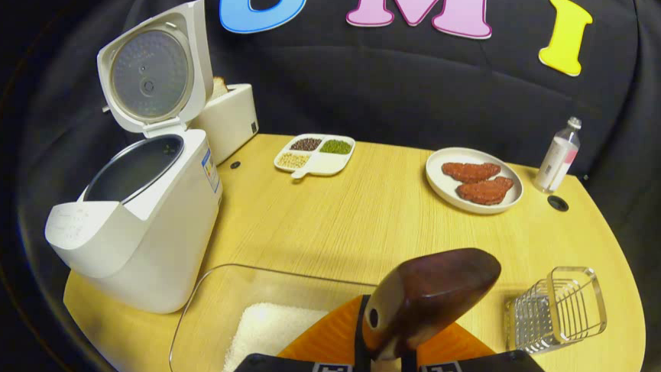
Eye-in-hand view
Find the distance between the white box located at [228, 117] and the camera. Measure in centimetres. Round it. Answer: 52 centimetres.
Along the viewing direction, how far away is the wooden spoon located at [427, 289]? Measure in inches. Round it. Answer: 2 inches.
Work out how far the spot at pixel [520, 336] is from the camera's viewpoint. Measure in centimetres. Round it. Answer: 15 centimetres.
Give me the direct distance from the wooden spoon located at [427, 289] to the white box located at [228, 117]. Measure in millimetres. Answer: 571 millimetres.
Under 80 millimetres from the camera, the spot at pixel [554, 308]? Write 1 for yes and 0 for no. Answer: 0
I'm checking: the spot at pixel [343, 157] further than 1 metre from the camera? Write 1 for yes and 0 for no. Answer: 0
